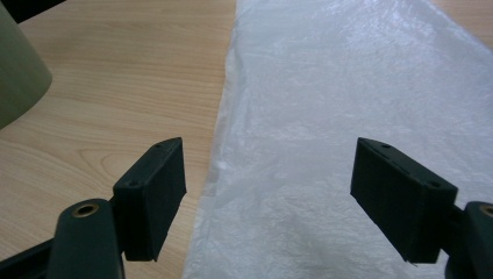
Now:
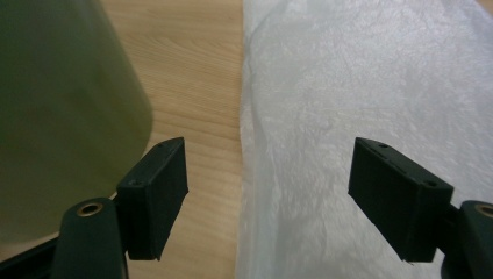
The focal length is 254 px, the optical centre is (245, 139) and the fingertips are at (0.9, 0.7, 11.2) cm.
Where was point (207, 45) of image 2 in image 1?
[207, 27]
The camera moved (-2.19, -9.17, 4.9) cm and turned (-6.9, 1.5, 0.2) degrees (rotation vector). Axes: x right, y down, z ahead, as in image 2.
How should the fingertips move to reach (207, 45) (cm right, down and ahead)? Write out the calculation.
In image 1: (207, 27)
Lens distortion: small
Corrected for the turn = (207, 27) rotated by (6.9, -1.5, -0.2) degrees = (197, -12)
Parallax in y = -12 − 45 = -57 px
Pixels from centre = -12 − 139 = -151 px
Depth = (focal length × move down − pixels from centre × move ahead) / parallax = (254 × (-9.17) − (-151) × 4.9) / (-57) = (-2329.18 − (-739.9)) / (-57) = -1589.28 / (-57) = 27.9 cm
Right of the camera = (x − centre x) × depth / focal length = (207 − 245) × 27.9 / 254 = -4.2 cm
Down from the camera = (y − centre y) × depth / focal length = (45 − 139) × 27.9 / 254 = -10.3 cm
From the fingertips = (right, down, depth) − fingertips = (-4.2, -10.3, 27.9) − (0.9, 0.7, 11.2) = (-5.1, -11.0, 16.7) cm
If I closed now, would that point be between the fingertips? no
